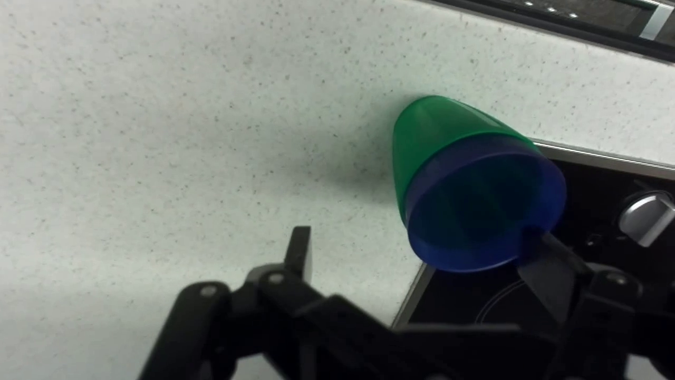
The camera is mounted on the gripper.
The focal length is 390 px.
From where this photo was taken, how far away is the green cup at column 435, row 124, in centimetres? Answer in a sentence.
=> The camera is separated from the green cup at column 435, row 124 by 20.5 centimetres.
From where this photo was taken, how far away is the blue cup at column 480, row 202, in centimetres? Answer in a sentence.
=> The camera is separated from the blue cup at column 480, row 202 by 22.9 centimetres.
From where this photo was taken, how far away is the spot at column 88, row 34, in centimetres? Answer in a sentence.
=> The camera is separated from the spot at column 88, row 34 by 21.4 centimetres.
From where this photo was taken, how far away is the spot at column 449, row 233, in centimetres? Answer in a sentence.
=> The camera is separated from the spot at column 449, row 233 by 22.4 centimetres.
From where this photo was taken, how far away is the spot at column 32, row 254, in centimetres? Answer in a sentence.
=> The camera is separated from the spot at column 32, row 254 by 29.7 centimetres.
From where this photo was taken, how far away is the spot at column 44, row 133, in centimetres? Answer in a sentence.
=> The camera is separated from the spot at column 44, row 133 by 24.4 centimetres.
